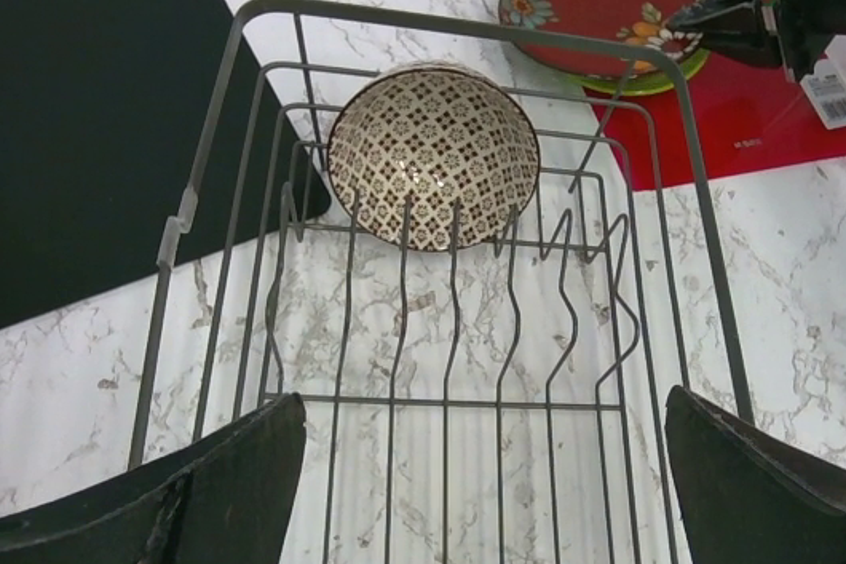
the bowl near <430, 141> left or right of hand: left
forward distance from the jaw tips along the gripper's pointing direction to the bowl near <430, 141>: 8.5 inches
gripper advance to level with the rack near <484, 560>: 1.7 inches
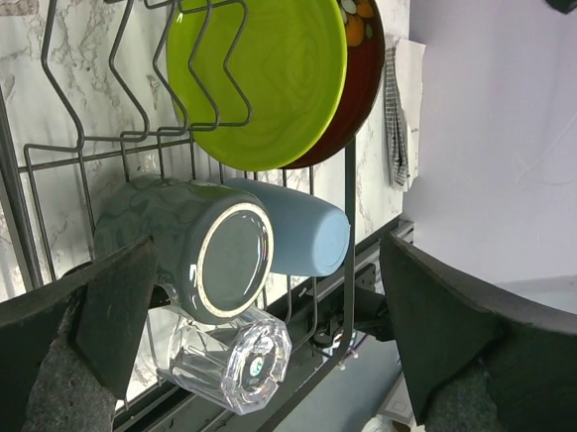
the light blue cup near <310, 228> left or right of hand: right
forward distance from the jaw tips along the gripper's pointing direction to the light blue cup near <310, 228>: 3.0 inches
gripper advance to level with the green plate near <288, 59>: 5.9 inches
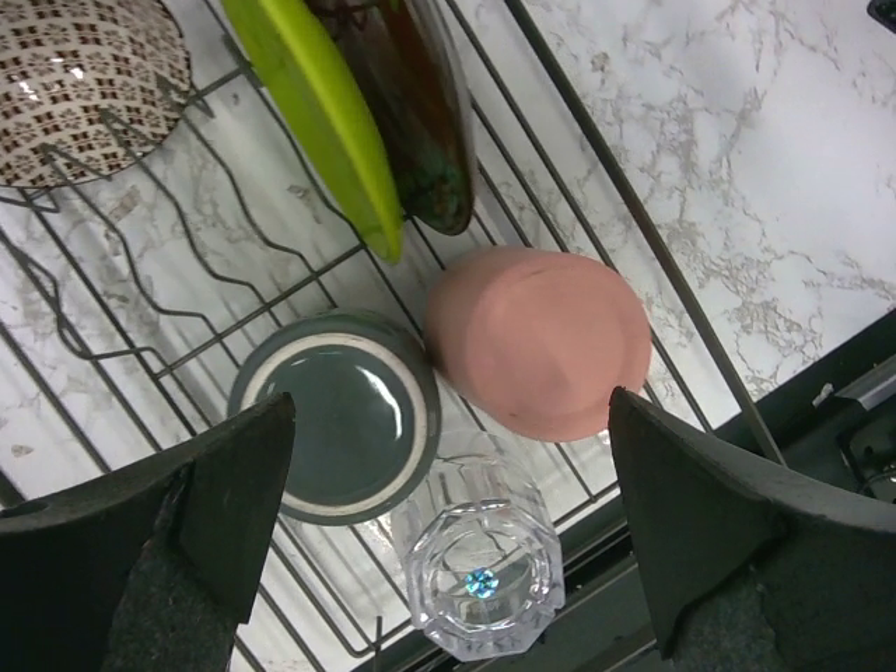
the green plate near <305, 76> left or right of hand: left
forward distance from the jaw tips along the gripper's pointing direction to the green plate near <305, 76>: 3.4 inches
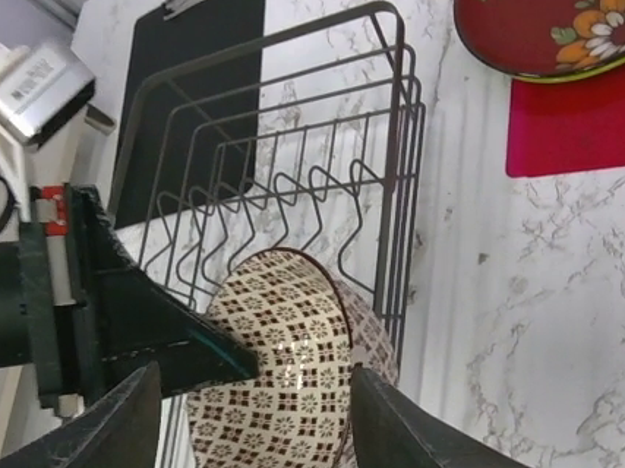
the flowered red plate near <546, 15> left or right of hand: right
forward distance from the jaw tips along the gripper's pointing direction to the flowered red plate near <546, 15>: 13.3 inches
